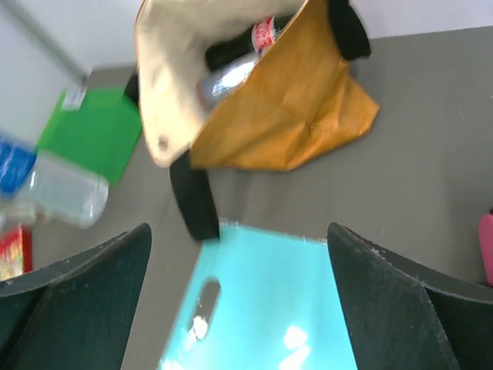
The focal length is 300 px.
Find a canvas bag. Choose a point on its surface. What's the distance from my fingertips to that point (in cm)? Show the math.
Where the fingertips would meet: pixel (238, 228), depth ~ 14.9 cm
Canvas bag: pixel (300, 107), depth ~ 38.7 cm
Ahead = object depth - fingertip depth = 38.7 - 14.9 = 23.8 cm
Right of the fingertips ~ 7.3 cm
Down from the fingertips ~ -12.3 cm
Straight-line distance = sqrt(ahead**2 + right**2 + down**2) = sqrt(23.8**2 + 7.3**2 + (-12.3)**2) = 27.8 cm
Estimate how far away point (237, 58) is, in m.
0.494
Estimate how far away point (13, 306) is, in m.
0.060
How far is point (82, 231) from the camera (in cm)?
56.5
